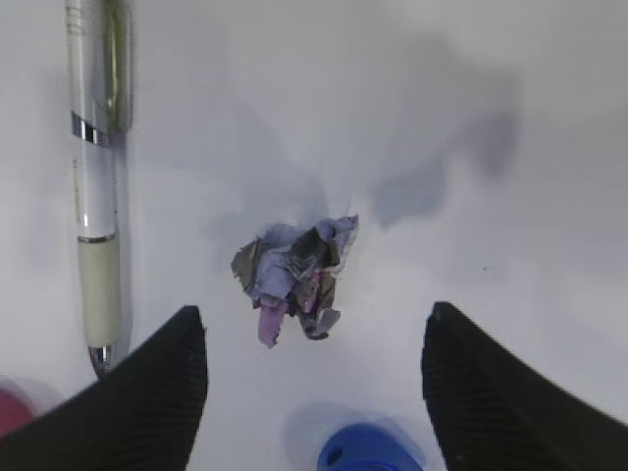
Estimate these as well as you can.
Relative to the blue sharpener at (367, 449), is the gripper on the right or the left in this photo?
left
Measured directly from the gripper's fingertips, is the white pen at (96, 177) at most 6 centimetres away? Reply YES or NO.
NO
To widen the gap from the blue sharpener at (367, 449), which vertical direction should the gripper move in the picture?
up
